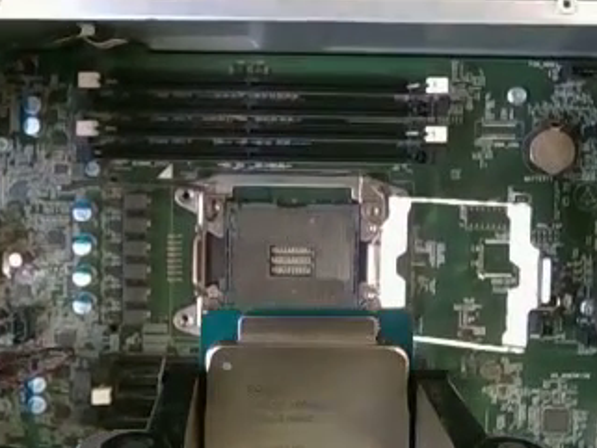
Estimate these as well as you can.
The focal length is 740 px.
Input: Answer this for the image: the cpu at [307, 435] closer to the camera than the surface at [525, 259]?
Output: Yep
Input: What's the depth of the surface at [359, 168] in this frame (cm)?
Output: 32.7 cm.
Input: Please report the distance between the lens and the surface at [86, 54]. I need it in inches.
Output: Estimated at 12.1 in.
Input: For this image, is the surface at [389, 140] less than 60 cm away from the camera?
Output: Yep
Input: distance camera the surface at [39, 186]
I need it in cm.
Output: It's about 32.0 cm away.
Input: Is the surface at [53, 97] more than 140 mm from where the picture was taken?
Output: Yep
